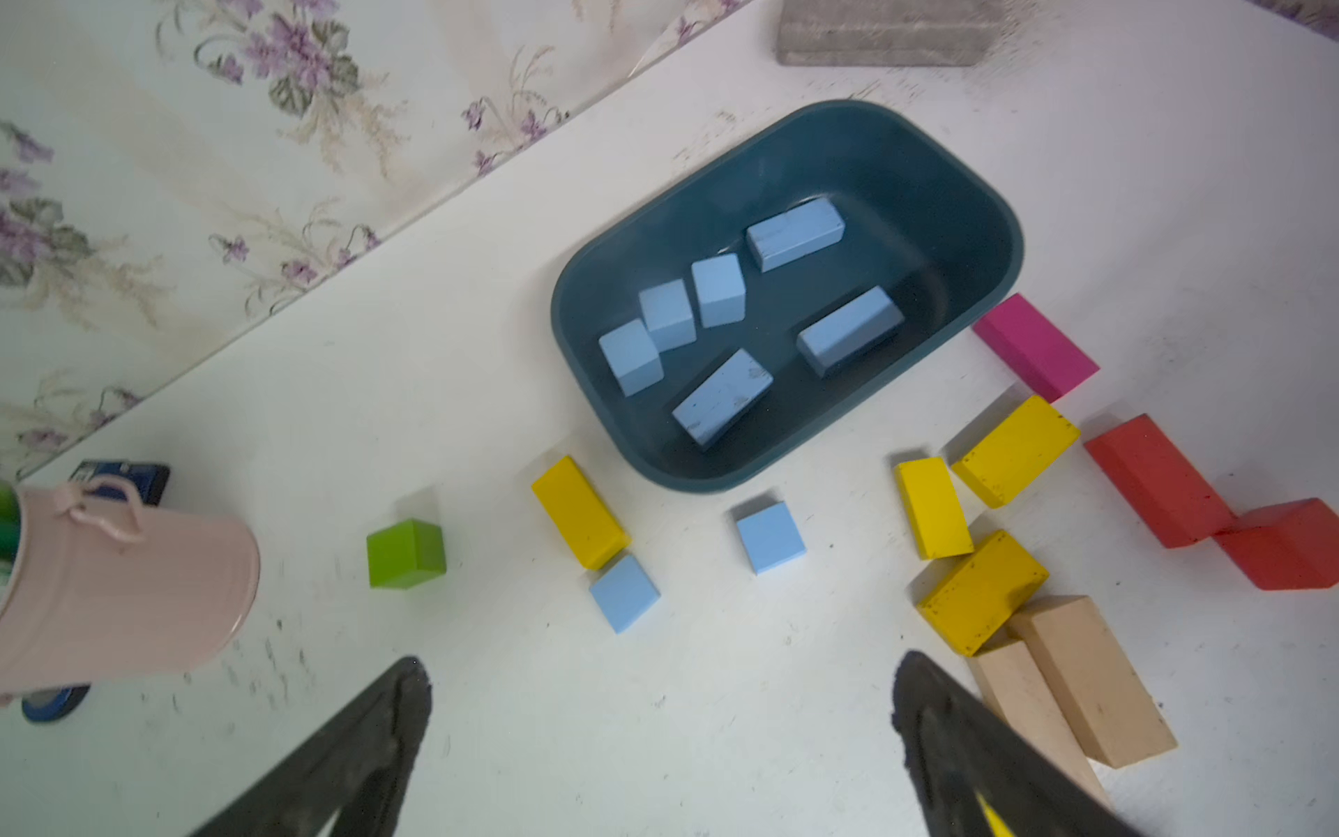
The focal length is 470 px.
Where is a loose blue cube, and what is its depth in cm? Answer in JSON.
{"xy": [770, 538], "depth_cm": 26.0}
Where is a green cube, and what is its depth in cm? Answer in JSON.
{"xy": [406, 552], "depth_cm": 27.2}
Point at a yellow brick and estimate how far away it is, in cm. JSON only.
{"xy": [579, 510], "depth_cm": 26.7}
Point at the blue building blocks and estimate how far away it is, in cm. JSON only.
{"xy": [717, 291], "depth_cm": 30.2}
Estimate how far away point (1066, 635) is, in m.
0.21
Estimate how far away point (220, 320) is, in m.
0.39
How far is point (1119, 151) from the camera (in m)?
0.33
